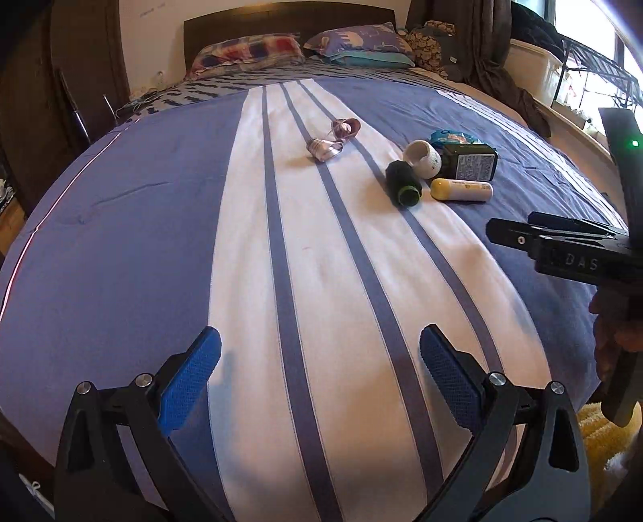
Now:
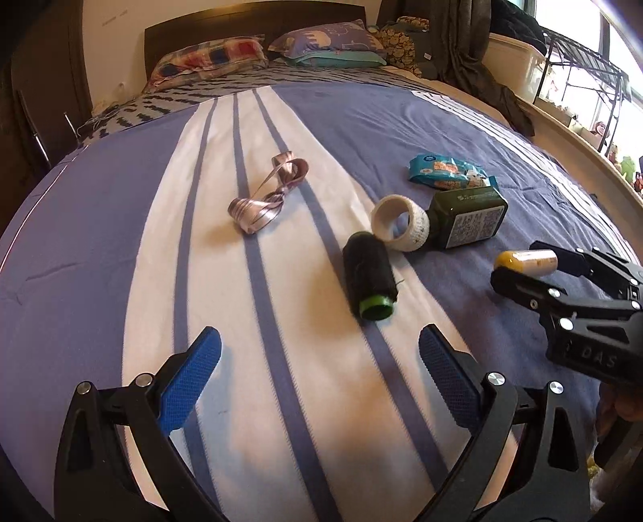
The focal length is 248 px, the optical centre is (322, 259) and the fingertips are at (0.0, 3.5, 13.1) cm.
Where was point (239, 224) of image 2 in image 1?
[314, 155]
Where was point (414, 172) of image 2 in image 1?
[433, 140]
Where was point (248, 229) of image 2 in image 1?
[321, 158]
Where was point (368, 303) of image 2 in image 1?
[403, 189]
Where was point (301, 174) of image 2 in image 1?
[354, 131]
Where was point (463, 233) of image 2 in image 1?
[467, 171]
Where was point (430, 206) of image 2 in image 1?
[442, 153]
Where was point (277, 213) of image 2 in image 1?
[339, 151]
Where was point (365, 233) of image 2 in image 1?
[399, 160]
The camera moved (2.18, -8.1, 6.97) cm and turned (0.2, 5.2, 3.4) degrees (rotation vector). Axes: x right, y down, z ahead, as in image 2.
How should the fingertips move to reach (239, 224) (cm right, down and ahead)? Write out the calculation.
Same point in image 1: (314, 155)
Lens distortion: too large to triangulate
Estimated depth ≈ 16.8 cm
Right of the camera ≈ -5.9 cm
Down from the camera ≈ -2.5 cm
From the fingertips = (right, down, depth) − fingertips = (-5.9, -2.5, 16.8) − (0.0, 3.5, 13.1) = (-5.9, -6.0, 3.7) cm
Would closing now pinch that exact spot? no
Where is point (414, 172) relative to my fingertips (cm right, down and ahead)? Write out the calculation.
Same point in image 1: (433, 140)
Lens distortion: too large to triangulate
Estimated depth ≈ 22.6 cm
Right of the camera ≈ 9.2 cm
Down from the camera ≈ -8.7 cm
From the fingertips = (right, down, depth) − fingertips = (9.2, -8.7, 22.6) − (0.0, 3.5, 13.1) = (9.2, -12.2, 9.5) cm
Would closing now pinch that exact spot? no
